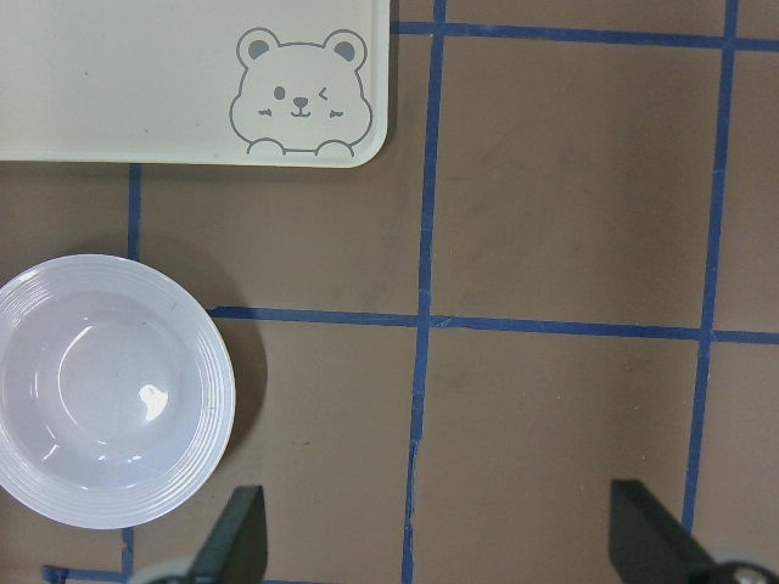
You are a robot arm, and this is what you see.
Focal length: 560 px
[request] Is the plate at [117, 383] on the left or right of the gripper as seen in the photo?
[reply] left
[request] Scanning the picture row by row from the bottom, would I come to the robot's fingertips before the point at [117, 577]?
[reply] no
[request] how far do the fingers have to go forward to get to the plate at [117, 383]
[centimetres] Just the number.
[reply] 31.6
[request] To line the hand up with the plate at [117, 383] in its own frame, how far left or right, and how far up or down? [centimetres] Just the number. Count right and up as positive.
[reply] (-24.7, -4.9)
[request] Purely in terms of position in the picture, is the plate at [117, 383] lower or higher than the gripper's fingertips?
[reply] higher
